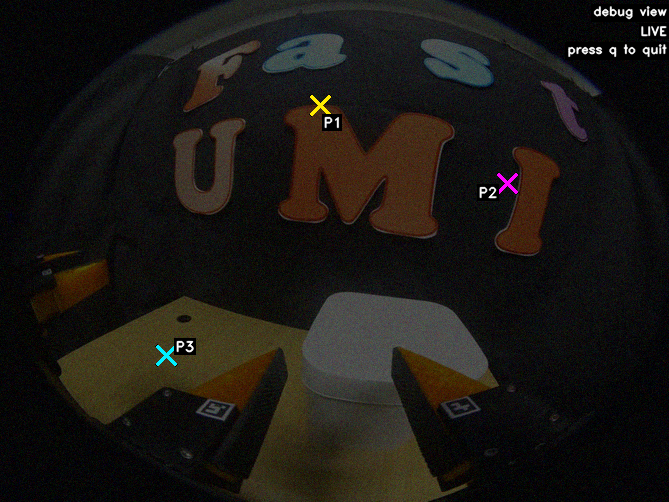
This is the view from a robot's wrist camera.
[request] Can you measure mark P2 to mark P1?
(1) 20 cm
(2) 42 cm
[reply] 2
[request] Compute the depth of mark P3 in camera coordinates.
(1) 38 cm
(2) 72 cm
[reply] 1
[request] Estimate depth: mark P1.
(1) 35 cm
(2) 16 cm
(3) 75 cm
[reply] 1
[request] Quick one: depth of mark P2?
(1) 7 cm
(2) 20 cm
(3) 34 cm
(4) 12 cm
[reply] 3
